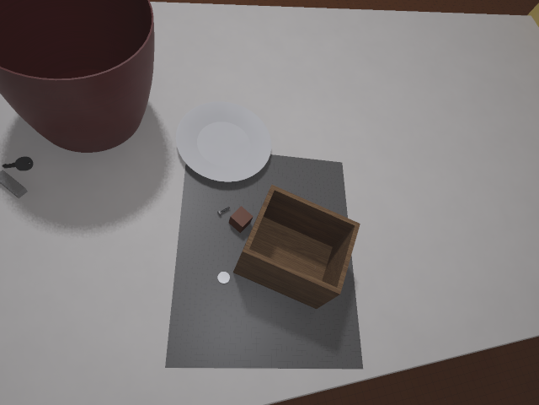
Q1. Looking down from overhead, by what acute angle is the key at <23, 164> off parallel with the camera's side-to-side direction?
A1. Approx. 16 degrees.

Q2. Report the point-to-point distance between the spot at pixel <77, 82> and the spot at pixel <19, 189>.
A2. Approx. 0.24 m.

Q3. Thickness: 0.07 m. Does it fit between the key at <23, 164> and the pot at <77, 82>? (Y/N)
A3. N.

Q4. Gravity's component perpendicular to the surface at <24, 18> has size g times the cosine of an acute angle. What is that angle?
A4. Approx. 84 degrees.

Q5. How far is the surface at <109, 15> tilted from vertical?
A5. Approx. 6 degrees.

